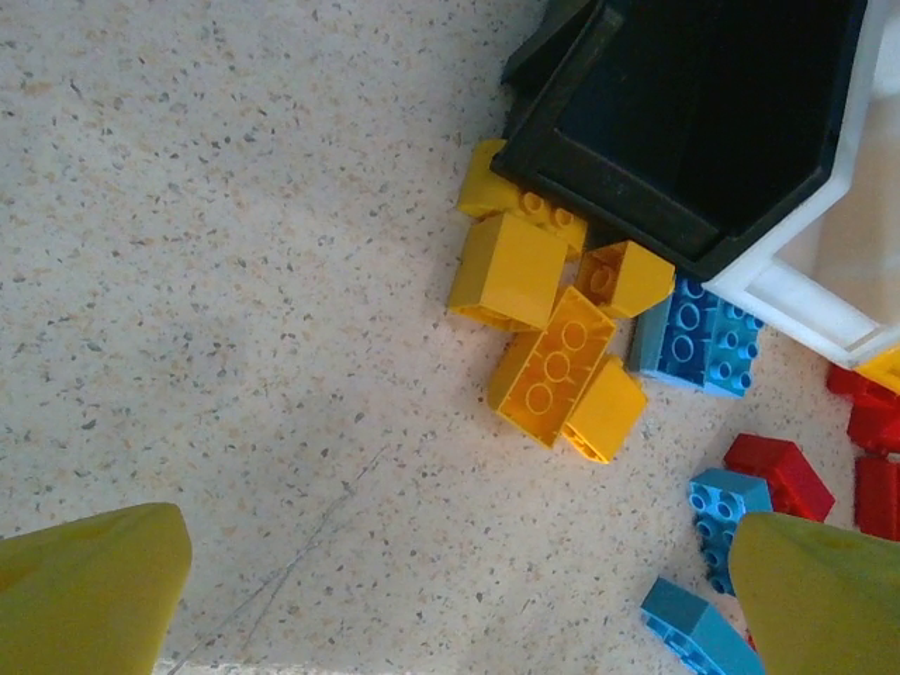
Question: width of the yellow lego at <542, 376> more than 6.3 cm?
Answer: No.

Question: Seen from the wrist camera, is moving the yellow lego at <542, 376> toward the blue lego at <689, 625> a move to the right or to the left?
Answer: right

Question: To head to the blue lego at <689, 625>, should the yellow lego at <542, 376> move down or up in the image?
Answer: down

